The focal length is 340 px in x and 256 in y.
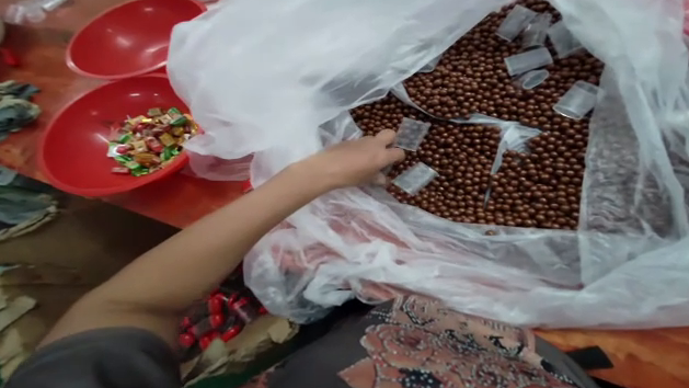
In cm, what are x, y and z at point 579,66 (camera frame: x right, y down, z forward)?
(28.5, -20.4, 36.8)

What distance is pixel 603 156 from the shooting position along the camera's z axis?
0.334m

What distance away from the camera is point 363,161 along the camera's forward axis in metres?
0.367

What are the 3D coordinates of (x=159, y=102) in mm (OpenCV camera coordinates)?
(-283, -190, 554)

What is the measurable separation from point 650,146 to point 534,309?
0.237 meters

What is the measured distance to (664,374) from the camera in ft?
1.091

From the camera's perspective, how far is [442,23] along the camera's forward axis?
35.2 centimetres

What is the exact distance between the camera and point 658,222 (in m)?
0.298

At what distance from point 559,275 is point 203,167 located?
0.485 m

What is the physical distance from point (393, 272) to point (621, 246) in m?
0.231

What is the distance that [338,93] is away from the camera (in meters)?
0.372

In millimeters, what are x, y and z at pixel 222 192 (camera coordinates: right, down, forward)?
(-182, -6, 549)

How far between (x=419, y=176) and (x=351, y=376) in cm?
30.4

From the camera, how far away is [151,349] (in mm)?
259

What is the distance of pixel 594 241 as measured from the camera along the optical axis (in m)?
0.320

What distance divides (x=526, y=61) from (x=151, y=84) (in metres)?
0.539

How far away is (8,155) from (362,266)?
712 mm

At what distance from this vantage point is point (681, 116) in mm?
292
